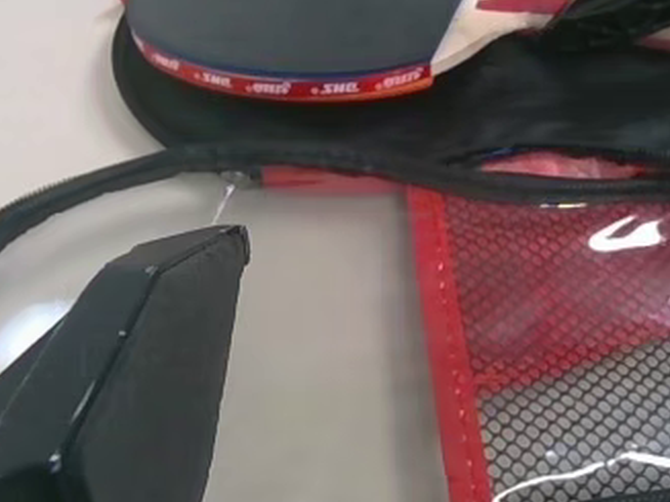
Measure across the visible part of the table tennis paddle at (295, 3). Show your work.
True size ≈ 16.8 cm
Edge pixels: (126, 3), (564, 3)
Apparent size = 564 - 126 = 438 px
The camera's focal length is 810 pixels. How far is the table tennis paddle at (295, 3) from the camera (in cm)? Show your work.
Distance from the camera = focal length * true size / apparent size = 810 * 16.8 / 438 = 31.1 cm
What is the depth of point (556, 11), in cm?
29.2
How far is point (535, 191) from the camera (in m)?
0.26
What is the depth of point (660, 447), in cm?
20.5
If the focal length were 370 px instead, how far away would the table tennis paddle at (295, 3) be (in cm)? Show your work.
Distance from the camera = focal length * true size / apparent size = 370 * 16.8 / 438 = 14.2 cm
